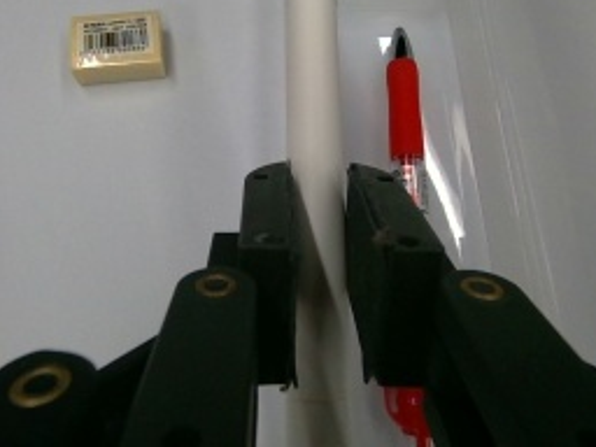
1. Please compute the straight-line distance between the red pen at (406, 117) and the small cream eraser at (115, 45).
roughly 10.6 cm
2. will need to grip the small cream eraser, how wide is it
3.3 cm
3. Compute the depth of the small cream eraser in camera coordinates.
Roughly 18.0 cm.
